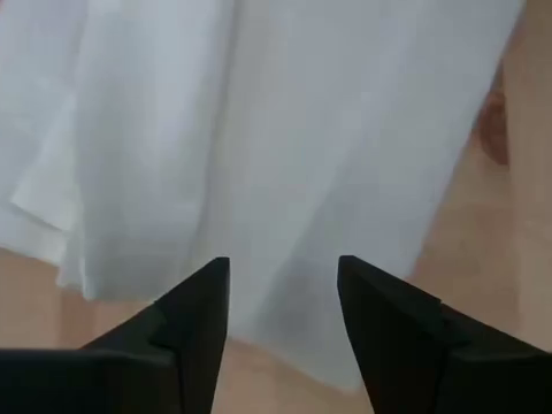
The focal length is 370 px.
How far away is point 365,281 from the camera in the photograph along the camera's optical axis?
0.087m

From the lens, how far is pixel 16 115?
0.154 meters

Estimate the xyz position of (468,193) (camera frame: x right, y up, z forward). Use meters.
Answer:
(0.071, 0.005, 0.142)

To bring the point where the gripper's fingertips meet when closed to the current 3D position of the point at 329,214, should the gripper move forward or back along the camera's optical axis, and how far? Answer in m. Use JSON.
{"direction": "forward", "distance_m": 0.035}

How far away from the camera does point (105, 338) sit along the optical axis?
0.197ft

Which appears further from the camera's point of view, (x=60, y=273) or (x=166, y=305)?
(x=60, y=273)

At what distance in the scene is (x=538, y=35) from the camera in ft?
0.481

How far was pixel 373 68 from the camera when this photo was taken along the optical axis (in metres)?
0.149

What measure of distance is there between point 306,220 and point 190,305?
8.0cm

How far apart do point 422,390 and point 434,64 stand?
0.125m

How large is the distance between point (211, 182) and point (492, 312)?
11.5cm

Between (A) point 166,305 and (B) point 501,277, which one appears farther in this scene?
(B) point 501,277

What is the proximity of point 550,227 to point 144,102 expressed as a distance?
160 millimetres

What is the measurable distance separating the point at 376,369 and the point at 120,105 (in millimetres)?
131

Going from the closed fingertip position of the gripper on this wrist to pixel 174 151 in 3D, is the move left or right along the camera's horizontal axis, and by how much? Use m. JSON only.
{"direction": "left", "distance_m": 0.044}

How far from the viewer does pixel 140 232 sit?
0.466 ft

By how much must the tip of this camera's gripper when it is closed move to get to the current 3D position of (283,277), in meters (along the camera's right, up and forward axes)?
(-0.001, -0.007, 0.034)

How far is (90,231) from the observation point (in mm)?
141

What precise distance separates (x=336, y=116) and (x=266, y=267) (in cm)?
6.5

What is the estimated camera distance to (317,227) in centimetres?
14.4

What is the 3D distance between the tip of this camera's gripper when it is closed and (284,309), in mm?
38

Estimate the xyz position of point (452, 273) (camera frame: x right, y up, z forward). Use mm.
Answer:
(65, -24, 140)

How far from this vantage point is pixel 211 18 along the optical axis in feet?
0.491

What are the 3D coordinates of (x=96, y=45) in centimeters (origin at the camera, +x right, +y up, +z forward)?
(-7.4, 6.6, 14.8)
